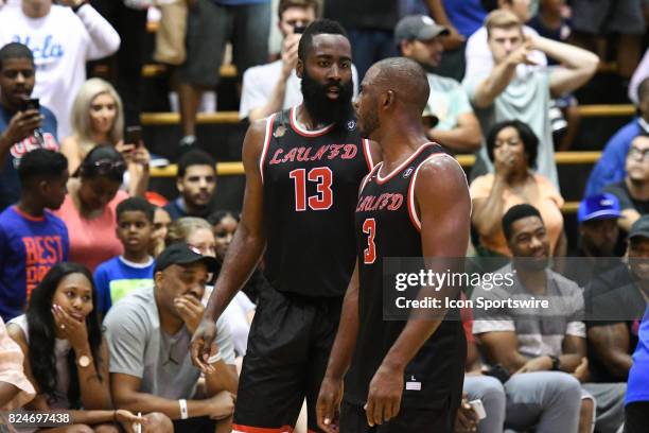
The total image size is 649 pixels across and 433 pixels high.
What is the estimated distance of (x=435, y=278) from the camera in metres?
9.59

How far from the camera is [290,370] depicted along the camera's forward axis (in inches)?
453

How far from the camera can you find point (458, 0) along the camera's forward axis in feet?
73.0

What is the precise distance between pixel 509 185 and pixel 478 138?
0.86 m

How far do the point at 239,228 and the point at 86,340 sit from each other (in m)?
2.36

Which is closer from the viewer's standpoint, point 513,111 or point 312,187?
point 312,187

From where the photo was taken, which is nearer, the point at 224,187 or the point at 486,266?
the point at 486,266

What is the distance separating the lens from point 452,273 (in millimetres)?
9617

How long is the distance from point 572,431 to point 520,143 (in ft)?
11.5

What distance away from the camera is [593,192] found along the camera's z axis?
19.6 metres

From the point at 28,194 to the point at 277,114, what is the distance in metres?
3.98

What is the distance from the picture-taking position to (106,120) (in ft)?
57.3

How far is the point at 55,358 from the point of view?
14.2 meters

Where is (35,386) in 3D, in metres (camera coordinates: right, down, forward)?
(-1.46, 0.86, 14.02)

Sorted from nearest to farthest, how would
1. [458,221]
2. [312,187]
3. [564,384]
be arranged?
[458,221] → [312,187] → [564,384]

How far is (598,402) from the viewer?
51.7ft

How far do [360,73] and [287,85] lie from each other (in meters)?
1.52

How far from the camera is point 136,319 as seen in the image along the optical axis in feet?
47.5

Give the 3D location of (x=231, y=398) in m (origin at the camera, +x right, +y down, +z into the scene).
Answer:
(-0.49, 0.96, 14.63)

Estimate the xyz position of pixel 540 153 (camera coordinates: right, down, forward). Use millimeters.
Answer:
(1518, -444, 19531)

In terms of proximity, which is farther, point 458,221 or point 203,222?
point 203,222

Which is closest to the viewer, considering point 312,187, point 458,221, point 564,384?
point 458,221

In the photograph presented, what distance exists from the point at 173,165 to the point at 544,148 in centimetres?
273
